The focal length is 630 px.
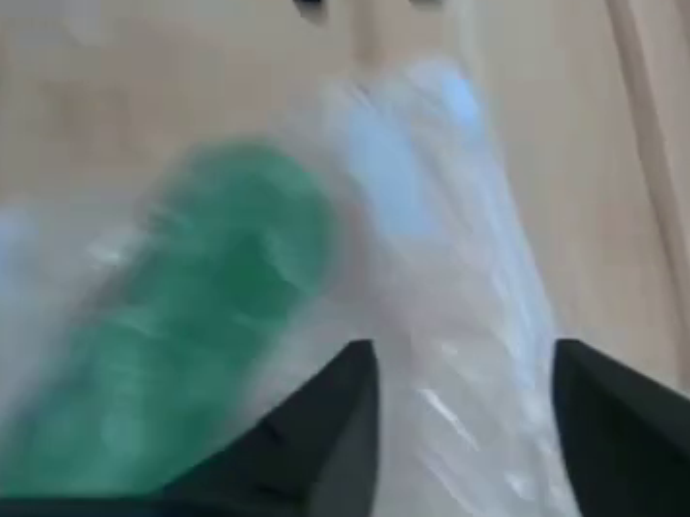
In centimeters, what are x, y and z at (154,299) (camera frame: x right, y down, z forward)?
(-5.5, 1.2, 19.0)

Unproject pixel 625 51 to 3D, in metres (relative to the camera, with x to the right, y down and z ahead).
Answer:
(0.123, -0.091, 0.267)

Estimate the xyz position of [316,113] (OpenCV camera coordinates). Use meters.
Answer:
(-0.009, -0.051, 0.225)

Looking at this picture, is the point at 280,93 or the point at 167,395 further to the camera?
the point at 280,93

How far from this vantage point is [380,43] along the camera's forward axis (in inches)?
9.41

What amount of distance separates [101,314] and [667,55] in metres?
0.255

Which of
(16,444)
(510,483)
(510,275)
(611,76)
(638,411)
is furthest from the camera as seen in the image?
(611,76)

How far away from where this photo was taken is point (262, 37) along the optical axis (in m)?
0.228

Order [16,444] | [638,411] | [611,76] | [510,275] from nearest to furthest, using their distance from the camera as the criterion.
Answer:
[638,411] < [16,444] < [510,275] < [611,76]

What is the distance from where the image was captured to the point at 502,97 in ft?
0.806

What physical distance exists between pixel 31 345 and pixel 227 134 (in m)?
0.087

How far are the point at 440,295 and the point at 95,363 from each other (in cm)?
10.9

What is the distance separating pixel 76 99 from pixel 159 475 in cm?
11.8

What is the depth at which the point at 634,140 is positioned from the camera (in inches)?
10.07

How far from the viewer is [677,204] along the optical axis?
9.94 inches

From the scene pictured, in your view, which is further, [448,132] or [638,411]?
[448,132]

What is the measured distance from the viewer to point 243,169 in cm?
21.3

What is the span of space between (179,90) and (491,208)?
11.6 centimetres

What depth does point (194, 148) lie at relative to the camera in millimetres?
212

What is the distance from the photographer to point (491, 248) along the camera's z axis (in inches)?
8.95

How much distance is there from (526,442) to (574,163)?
11.1 centimetres

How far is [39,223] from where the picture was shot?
195 mm

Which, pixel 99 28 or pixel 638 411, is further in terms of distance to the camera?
pixel 99 28
